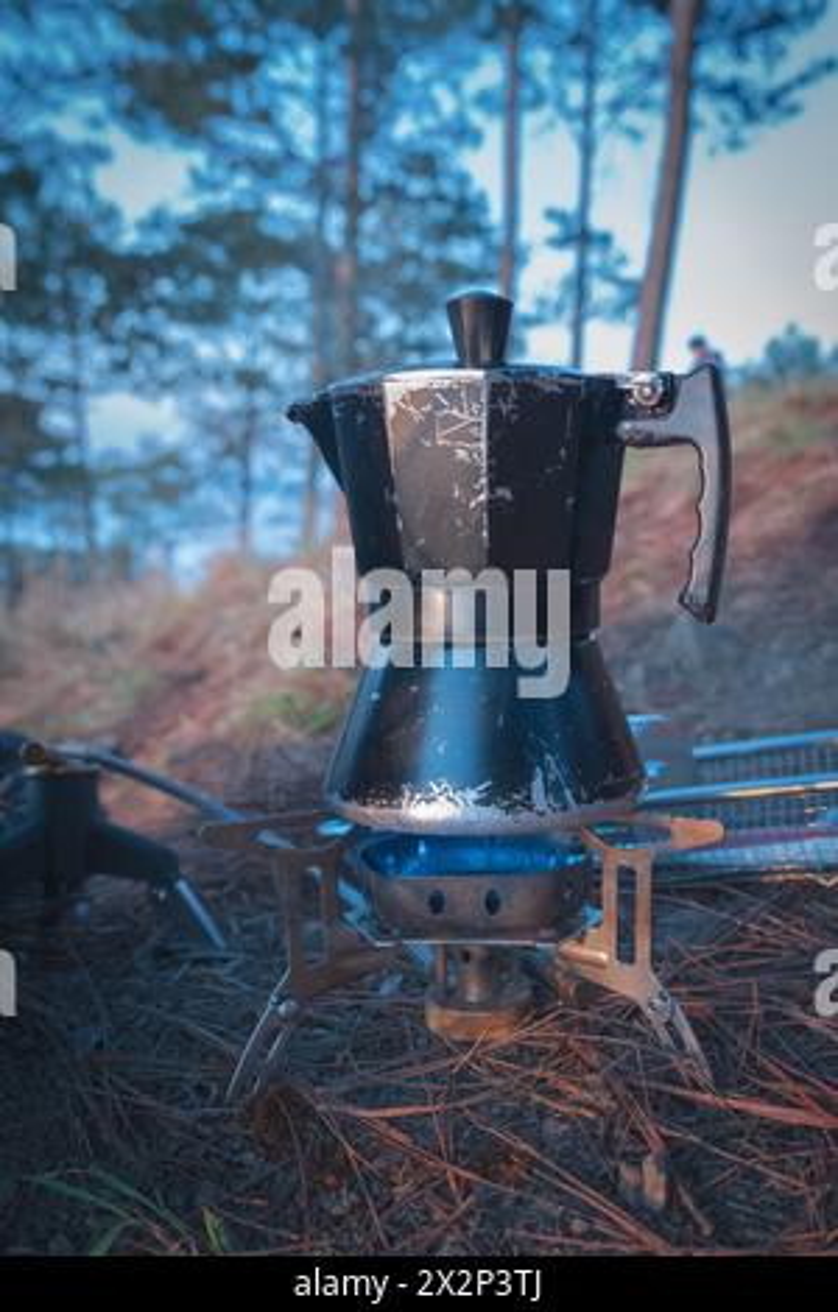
The real-world width of the stainless steel moka pot is close to 128mm.
The moka pot handle is roughly 38mm across.
Judging from the image, the stainless steel moka pot is about 189mm long.
